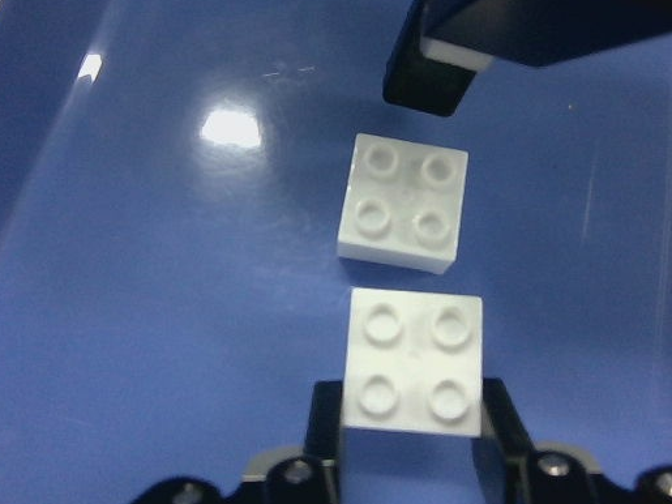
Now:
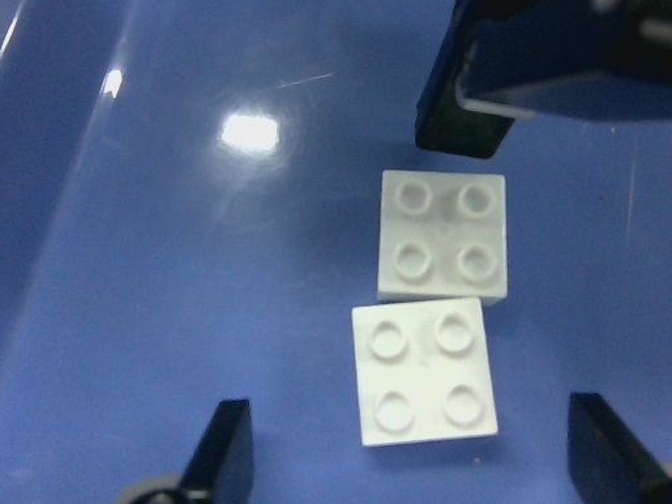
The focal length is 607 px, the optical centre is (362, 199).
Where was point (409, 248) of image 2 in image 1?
[371, 205]
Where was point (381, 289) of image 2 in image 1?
[341, 239]
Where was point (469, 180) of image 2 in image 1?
[434, 152]
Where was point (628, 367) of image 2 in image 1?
[567, 332]
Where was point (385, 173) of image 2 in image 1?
[358, 135]
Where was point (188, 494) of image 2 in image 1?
on the gripper
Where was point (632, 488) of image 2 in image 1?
on the gripper
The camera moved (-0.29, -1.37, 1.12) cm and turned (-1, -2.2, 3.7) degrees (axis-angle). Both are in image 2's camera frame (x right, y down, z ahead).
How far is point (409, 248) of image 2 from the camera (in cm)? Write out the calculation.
Same point in image 1: (371, 205)
Lens distortion: small
Corrected for the turn = (371, 205) rotated by (1, 2.2, -3.7) degrees = (394, 193)
Disparity in y = 193 - 248 = -55 px
Pixels from centre = 193 - 199 = -6 px
Depth = (focal length · move down - pixels from centre · move ahead) / disparity = (607 · (-1.37) - (-6) · 1.12) / (-55) = (-831.59 - (-6.72)) / (-55) = -824.87 / (-55) = 15.0 cm
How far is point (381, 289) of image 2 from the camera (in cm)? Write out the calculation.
Same point in image 1: (341, 239)
Lens distortion: small
Corrected for the turn = (341, 239) rotated by (1, 2.2, -3.7) degrees = (367, 229)
Disparity in y = 229 - 289 = -60 px
Pixels from centre = 229 - 199 = 30 px
Depth = (focal length · move down - pixels from centre · move ahead) / disparity = (607 · (-1.37) - 30 · 1.12) / (-60) = (-831.59 - 33.6) / (-60) = -865.19 / (-60) = 14.4 cm
